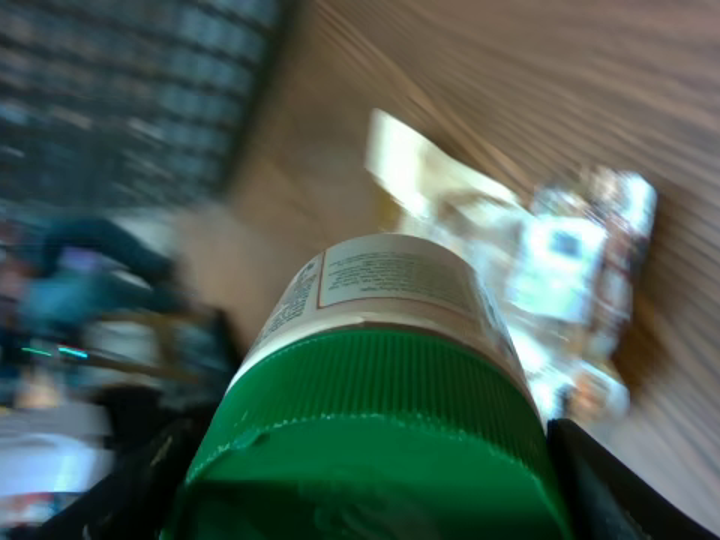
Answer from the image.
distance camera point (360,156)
419 millimeters
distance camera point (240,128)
549 millimeters
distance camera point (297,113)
497 millimeters
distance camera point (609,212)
214 millimeters
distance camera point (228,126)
536 millimeters
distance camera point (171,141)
512 millimeters
